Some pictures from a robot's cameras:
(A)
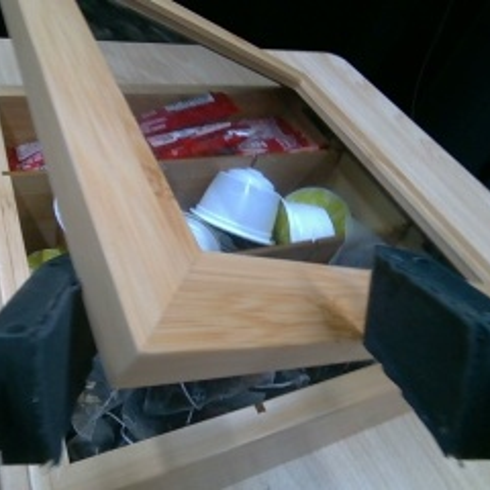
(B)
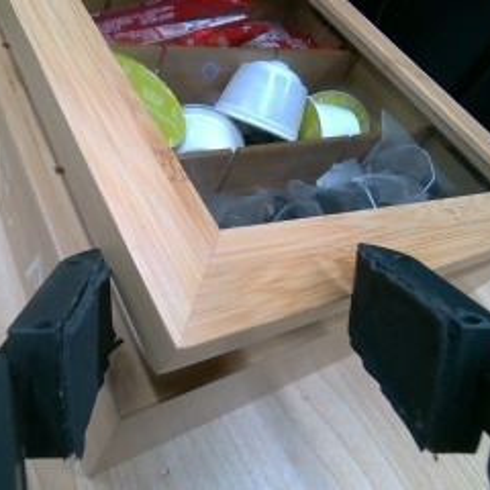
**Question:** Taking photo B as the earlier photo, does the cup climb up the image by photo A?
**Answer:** No

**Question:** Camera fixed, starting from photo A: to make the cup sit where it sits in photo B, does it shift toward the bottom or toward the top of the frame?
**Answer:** Toward the top

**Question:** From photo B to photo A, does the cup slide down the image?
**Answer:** Yes

